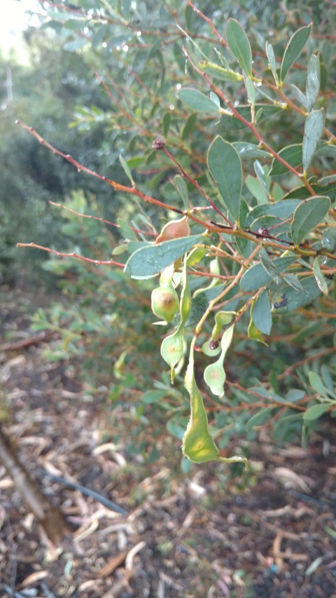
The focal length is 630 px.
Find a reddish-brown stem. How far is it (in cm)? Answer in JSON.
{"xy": [97, 175], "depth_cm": 24.7}
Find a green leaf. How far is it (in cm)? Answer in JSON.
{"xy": [226, 174], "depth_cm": 22.1}
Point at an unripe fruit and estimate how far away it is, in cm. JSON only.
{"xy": [165, 302], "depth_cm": 21.0}
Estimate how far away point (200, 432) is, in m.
0.198
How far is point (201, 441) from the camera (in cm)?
19.8
